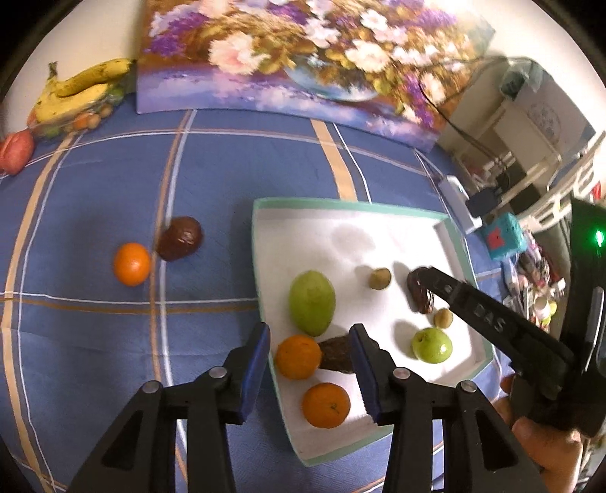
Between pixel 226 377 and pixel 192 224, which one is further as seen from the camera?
pixel 192 224

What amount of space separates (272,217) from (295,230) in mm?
26

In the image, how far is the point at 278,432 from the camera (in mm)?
154

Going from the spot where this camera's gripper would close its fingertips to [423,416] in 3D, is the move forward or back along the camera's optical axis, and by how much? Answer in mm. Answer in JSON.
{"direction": "back", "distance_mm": 78}

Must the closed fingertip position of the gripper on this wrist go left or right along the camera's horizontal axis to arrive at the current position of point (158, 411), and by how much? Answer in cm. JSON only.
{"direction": "left", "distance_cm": 4.7}

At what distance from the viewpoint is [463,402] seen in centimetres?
5.6

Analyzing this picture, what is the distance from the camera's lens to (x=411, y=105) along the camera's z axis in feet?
1.08

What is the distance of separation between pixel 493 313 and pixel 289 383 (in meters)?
0.15

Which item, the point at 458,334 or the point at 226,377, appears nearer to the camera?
the point at 226,377

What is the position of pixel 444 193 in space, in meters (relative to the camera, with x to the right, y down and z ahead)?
(0.272, -0.144, 0.385)

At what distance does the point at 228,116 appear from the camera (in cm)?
27.6

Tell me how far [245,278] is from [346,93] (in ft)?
1.09

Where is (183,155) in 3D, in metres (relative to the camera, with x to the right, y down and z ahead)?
(-0.144, -0.130, 0.223)

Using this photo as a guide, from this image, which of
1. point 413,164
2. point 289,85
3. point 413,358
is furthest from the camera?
point 413,164

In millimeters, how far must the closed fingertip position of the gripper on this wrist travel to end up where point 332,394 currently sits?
68

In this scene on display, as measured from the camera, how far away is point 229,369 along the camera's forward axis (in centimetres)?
7.9

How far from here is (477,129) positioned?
1.411 feet

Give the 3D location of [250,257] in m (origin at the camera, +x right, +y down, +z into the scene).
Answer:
(-0.051, -0.008, 0.207)

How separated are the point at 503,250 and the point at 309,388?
0.45m

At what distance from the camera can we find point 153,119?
0.763 ft

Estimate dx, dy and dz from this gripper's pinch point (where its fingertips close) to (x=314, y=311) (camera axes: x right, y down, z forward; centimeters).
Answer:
(0.6, -0.1, 4.1)

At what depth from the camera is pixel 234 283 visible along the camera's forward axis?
194 millimetres

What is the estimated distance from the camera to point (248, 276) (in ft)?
0.66

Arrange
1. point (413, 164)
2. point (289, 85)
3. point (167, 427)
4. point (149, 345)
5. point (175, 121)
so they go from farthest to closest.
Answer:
point (413, 164), point (289, 85), point (175, 121), point (149, 345), point (167, 427)

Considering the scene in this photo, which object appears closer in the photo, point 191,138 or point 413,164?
point 191,138

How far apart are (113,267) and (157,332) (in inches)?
2.96

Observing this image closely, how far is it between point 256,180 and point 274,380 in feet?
0.66
